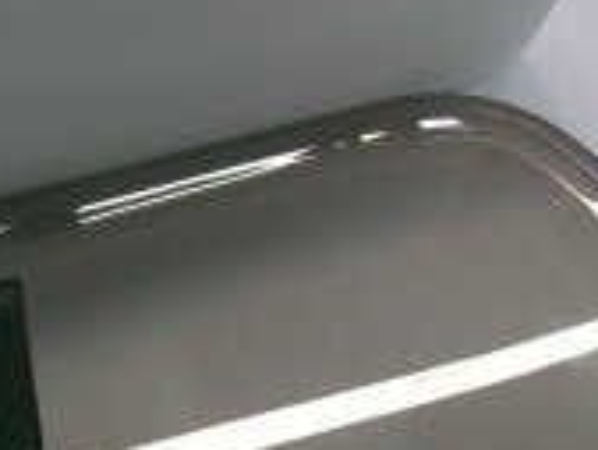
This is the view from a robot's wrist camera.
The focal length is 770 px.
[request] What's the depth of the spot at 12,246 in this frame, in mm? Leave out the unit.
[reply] 123
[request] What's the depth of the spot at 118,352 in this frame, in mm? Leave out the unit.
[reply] 115
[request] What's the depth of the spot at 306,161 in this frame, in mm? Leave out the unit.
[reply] 147
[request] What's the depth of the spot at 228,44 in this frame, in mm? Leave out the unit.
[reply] 127
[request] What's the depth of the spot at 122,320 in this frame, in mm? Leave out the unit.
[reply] 118
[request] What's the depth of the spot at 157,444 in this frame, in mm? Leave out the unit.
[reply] 107
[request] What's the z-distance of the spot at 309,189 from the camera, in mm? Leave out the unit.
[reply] 142
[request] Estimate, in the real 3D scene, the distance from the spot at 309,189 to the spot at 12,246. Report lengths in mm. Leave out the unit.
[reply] 52
